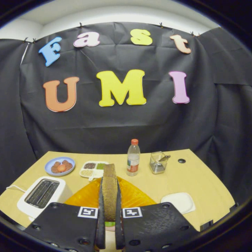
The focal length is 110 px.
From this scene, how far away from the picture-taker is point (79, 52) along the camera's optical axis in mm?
673

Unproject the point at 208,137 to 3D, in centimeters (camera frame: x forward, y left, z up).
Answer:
(87.9, -82.5, -12.3)

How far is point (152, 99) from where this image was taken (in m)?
0.829

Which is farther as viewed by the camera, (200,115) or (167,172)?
(200,115)

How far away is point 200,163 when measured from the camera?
59.2 centimetres

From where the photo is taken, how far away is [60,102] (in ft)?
2.497

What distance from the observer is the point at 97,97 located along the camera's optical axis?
2.605 ft

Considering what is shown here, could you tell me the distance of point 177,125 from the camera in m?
0.900

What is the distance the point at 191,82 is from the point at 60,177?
1.223 meters

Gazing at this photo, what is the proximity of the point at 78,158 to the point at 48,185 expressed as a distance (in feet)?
1.528

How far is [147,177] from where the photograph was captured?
1.762 ft

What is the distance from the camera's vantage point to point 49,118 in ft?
2.504

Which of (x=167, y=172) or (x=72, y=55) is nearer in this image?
(x=167, y=172)

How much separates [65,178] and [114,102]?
669 mm

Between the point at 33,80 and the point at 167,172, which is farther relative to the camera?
the point at 33,80

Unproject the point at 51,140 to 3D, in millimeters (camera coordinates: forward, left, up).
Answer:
(807, 637, -138)

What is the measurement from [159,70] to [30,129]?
1.248 metres
